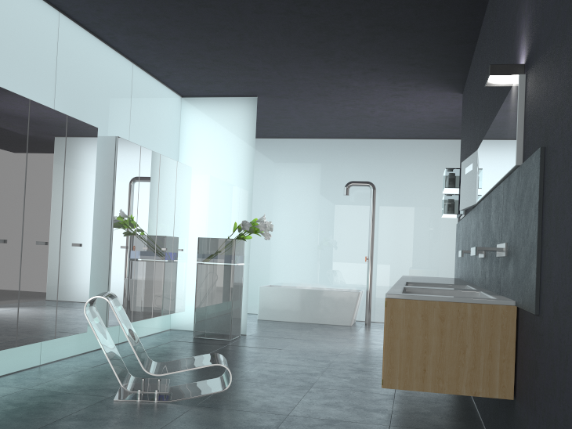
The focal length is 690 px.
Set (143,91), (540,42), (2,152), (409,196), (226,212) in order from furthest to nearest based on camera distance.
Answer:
1. (409,196)
2. (226,212)
3. (143,91)
4. (2,152)
5. (540,42)

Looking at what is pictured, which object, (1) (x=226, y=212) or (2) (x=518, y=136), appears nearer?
(2) (x=518, y=136)

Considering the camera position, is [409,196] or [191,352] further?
[409,196]

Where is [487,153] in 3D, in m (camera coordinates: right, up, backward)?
(1.65, 0.50, -5.81)

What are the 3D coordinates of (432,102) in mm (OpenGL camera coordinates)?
(2302, 1752, -11114)

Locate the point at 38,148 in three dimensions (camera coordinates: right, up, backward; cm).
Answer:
(-227, 61, -628)

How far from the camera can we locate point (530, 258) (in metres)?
3.56

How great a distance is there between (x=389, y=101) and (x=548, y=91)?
783 centimetres

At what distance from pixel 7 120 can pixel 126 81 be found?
348cm

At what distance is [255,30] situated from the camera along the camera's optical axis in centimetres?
785

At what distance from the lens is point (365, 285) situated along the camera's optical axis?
14350 mm

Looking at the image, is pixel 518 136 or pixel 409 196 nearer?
pixel 518 136

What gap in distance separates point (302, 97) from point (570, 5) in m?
8.22

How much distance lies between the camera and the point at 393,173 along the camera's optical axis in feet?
47.2

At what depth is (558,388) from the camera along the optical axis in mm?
2843

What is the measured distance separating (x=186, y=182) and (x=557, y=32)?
774cm

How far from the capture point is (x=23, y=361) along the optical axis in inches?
269

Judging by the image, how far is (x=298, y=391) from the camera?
21.6 feet

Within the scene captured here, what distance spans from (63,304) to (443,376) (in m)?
4.18

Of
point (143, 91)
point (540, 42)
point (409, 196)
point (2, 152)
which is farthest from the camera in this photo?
point (409, 196)

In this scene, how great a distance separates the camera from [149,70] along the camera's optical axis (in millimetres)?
9733

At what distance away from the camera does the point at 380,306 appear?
46.8 ft

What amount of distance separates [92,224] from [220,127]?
416cm
